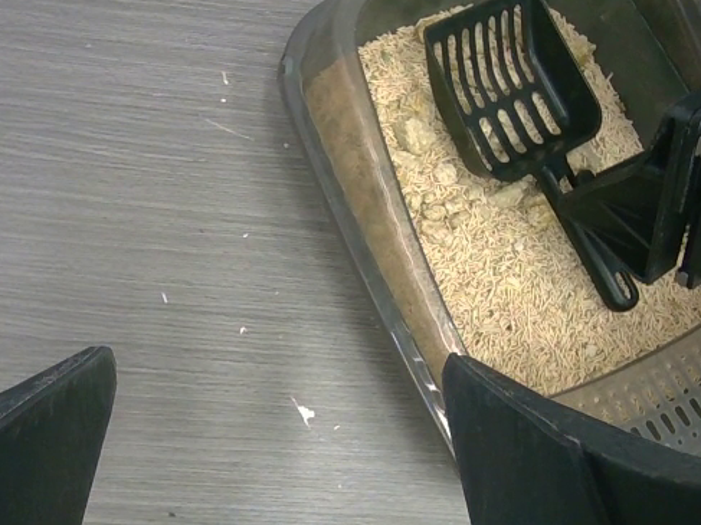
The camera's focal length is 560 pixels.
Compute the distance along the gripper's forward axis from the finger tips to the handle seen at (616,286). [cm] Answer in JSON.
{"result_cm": 15.6}
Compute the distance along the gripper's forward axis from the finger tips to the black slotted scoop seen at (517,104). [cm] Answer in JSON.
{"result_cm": 27.6}
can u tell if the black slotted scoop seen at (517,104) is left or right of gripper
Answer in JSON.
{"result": "right"}
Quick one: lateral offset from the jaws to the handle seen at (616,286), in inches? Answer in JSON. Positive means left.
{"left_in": -8.6}
